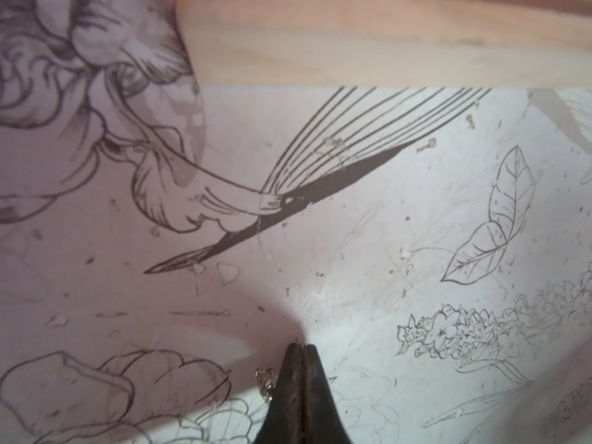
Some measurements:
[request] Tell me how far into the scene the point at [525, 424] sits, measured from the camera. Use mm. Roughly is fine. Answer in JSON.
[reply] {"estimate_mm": 158}
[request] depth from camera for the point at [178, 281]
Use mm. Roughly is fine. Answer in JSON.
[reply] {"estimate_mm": 80}
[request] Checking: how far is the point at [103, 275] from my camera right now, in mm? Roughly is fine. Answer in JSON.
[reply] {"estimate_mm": 74}
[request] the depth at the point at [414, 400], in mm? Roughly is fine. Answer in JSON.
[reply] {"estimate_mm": 123}
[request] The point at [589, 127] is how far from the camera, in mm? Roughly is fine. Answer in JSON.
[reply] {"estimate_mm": 120}
